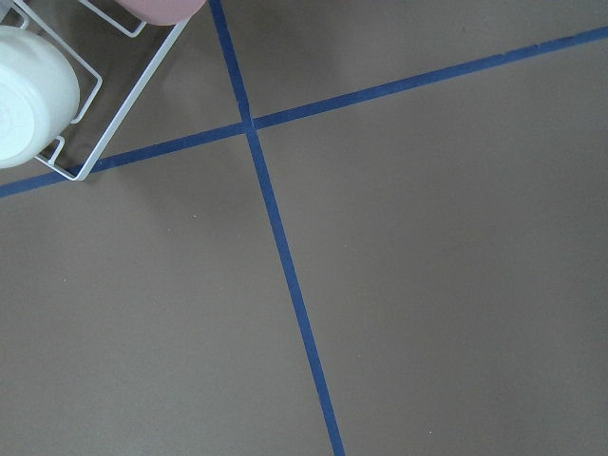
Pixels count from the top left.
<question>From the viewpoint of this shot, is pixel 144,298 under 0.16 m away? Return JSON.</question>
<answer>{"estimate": false}</answer>
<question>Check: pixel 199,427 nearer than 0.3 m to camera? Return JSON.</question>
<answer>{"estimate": false}</answer>
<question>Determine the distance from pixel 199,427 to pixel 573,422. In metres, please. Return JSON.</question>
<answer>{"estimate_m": 0.356}</answer>
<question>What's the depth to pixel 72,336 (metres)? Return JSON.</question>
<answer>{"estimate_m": 0.391}</answer>
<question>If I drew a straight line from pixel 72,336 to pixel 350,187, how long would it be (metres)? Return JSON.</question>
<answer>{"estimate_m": 0.279}</answer>
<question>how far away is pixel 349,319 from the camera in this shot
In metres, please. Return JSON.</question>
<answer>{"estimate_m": 0.404}</answer>
